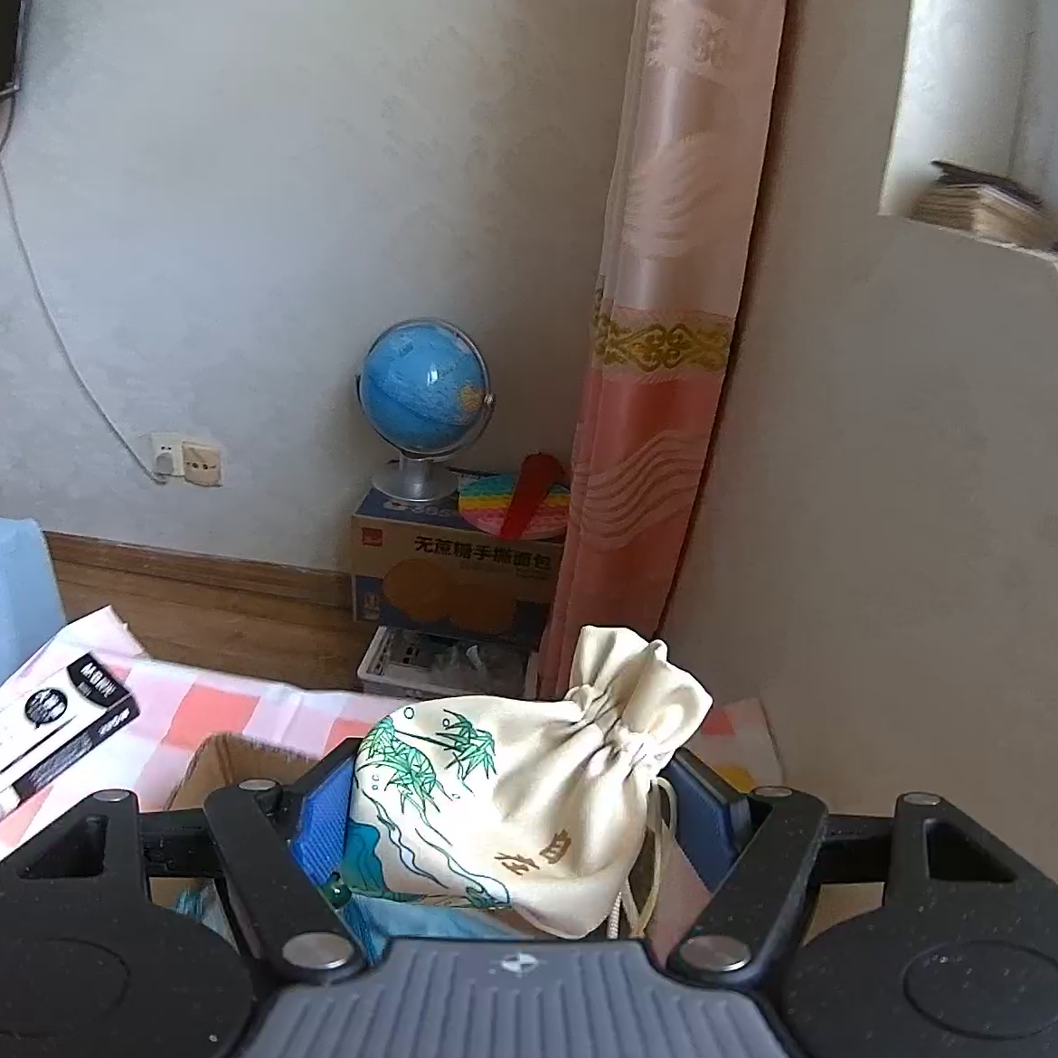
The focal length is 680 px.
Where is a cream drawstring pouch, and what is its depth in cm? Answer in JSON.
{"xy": [524, 813], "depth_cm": 12.1}
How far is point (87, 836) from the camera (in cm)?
7.5
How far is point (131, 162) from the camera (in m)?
0.90
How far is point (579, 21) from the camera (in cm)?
75.8
